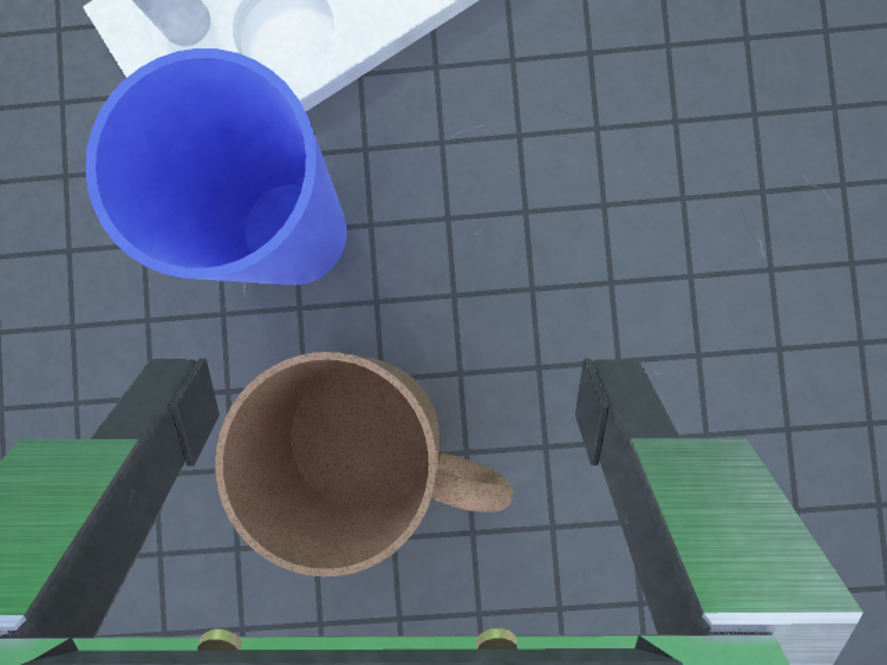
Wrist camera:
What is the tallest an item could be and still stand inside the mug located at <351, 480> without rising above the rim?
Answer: about 6.9 centimetres
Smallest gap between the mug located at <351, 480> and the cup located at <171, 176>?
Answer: about 2.9 centimetres
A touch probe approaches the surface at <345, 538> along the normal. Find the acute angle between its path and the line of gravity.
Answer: about 88 degrees
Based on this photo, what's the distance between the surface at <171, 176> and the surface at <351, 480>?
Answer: about 14.2 centimetres
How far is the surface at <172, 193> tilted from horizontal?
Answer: about 84 degrees
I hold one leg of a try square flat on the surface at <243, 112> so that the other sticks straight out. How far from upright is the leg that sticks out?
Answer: about 84 degrees
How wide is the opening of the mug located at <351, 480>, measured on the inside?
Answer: about 6.7 centimetres
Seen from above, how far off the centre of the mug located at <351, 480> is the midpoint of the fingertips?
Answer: about 4.0 centimetres
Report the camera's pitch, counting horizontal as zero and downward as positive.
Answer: about 87 degrees
